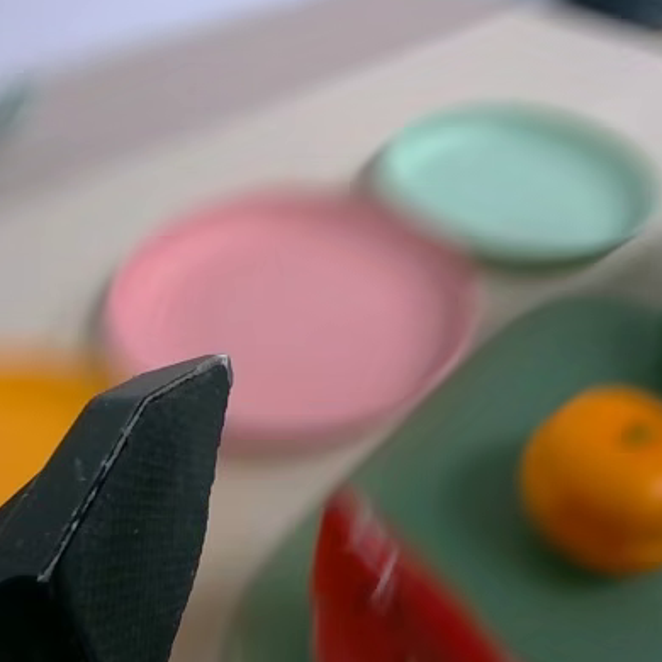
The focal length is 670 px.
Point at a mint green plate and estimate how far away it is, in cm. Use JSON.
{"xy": [518, 182], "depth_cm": 48.9}
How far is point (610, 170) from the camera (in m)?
0.500
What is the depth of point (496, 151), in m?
0.518
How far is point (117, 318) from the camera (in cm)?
35.1
